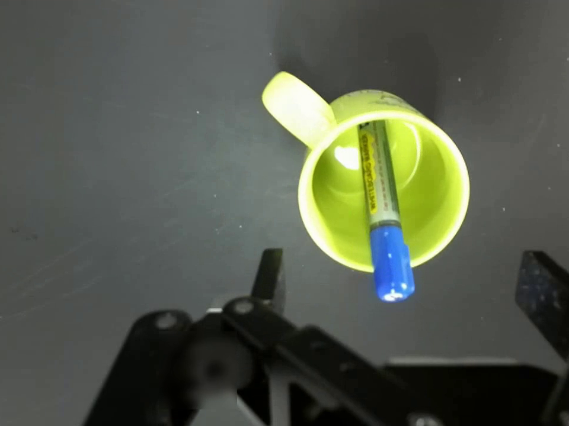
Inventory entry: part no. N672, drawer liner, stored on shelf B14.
1. Depth check: which is nearer the camera, the cap at (392, 256) or the surface at (479, 320)?
The cap at (392, 256).
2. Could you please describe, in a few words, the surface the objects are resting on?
A plain, dark grey surface
3. Check whether the distance from the camera to the surface at (157, 281) exceeds 600 millimeters. Answer yes or no.
No.
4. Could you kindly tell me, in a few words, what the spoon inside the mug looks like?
It's a marker, not a spoon.
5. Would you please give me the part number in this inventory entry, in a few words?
Part no. N672
6. Out of the surface at (96, 149) and the marker at (380, 193), which one is the farther away?
The surface at (96, 149).
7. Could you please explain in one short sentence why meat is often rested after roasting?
Resting lets the juices settle so the meat stays moist when it is cut.
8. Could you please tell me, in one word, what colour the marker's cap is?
Blue
9. Could you work out the distance between the surface at (377, 287) and the cap at (392, 256)? Report lengths in mm.
~17 millimeters.
